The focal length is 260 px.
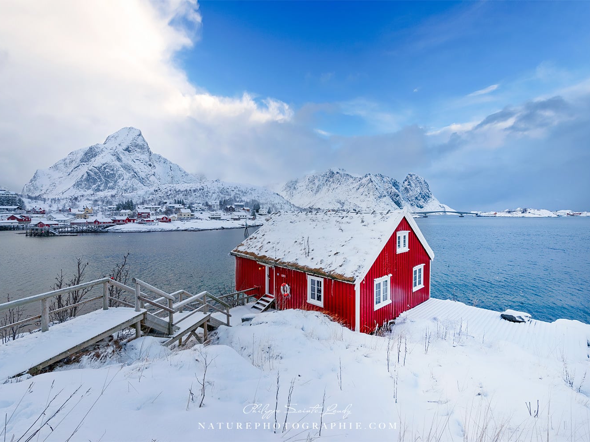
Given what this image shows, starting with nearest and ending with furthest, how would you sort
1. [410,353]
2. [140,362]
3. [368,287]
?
[140,362] < [410,353] < [368,287]

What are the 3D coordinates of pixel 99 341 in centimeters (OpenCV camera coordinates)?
(-478, 296, 651)

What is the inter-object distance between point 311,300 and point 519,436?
9.72 m

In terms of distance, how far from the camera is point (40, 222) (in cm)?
8018

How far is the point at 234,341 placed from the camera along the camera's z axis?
790cm

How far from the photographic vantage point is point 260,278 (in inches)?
630

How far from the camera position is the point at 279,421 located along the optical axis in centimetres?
329

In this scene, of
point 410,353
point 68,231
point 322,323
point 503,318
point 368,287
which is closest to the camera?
point 410,353

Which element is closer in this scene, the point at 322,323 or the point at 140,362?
the point at 140,362

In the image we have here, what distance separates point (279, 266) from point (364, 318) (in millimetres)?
5012

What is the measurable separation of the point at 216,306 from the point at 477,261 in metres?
34.7

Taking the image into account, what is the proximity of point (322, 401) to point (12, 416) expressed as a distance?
3.63 m

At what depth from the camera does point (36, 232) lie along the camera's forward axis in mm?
70776

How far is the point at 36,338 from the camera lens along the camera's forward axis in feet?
18.8

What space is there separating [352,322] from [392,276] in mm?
3784

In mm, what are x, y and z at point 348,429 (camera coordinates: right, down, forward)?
(669, 2606, 3261)

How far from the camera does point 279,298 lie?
14529mm

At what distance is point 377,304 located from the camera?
12.5 meters

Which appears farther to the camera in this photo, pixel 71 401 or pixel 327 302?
pixel 327 302

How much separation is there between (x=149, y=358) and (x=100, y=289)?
71.2 ft

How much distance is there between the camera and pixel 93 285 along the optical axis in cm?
714

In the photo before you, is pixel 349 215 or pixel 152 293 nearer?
pixel 349 215

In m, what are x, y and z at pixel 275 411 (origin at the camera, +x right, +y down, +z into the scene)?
(-0.24, 2.43, 3.35)
